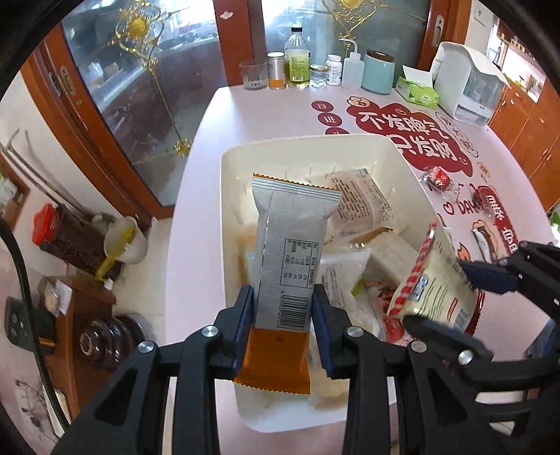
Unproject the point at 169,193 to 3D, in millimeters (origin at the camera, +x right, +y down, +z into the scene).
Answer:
(-588, -237, 1042)

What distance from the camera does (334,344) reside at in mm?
74

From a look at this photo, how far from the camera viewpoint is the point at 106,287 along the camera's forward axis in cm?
81.5

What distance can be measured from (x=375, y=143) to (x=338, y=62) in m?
0.411

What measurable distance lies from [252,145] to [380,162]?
0.645 ft

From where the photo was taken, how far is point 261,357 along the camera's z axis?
0.356 feet

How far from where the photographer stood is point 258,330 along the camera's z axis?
110mm

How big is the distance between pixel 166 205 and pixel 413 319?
127.4 cm

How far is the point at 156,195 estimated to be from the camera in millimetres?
1035

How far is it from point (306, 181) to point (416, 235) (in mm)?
184

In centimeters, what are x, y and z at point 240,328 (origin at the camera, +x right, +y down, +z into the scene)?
(-1.6, 3.8, 8.4)

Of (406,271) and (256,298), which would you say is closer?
(256,298)

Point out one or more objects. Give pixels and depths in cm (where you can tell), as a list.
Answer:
- tall silver-and-orange snack packet (288,259): 11.2 cm
- teal jar (377,72): 44.4 cm
- white bin (231,224)
- red-lidded jar (60,231)
- white appliance (467,88)
- green tissue box (417,92): 45.6 cm

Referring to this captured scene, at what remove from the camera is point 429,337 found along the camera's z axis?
3.29 inches

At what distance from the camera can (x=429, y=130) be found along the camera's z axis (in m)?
0.425

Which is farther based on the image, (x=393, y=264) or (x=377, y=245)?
(x=377, y=245)

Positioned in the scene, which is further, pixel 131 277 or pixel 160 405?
pixel 131 277

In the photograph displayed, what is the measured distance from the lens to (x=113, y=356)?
60.9 cm
